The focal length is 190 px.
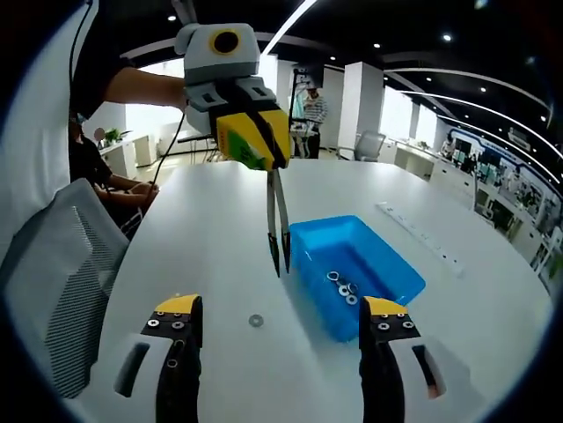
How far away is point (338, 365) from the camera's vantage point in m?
0.14

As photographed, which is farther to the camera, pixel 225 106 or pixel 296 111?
pixel 296 111

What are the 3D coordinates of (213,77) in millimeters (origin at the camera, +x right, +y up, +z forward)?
(-67, 133, 133)

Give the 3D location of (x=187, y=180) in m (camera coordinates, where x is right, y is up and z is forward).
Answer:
(-0.300, 0.113, 0.529)

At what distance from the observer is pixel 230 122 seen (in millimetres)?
103

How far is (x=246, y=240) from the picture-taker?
303mm

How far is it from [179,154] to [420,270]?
15.441 feet

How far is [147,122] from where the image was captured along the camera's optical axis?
3.07 metres

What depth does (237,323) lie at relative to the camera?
0.573 ft

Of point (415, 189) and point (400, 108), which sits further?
point (400, 108)

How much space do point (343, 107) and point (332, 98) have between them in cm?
38.6

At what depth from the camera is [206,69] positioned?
122 mm

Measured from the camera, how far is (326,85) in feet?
11.94

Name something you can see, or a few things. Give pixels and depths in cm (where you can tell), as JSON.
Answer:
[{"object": "office chair", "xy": [69, 290]}, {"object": "tweezers", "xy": [272, 210], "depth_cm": 12.5}, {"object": "container", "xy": [388, 263], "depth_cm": 22.2}, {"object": "washer", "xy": [256, 321], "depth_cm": 18.0}]

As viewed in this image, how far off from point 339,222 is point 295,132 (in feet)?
7.02

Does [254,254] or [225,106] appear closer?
[225,106]

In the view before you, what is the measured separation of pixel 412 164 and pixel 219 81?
11.081 ft

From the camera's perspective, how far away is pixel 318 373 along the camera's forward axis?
129 millimetres
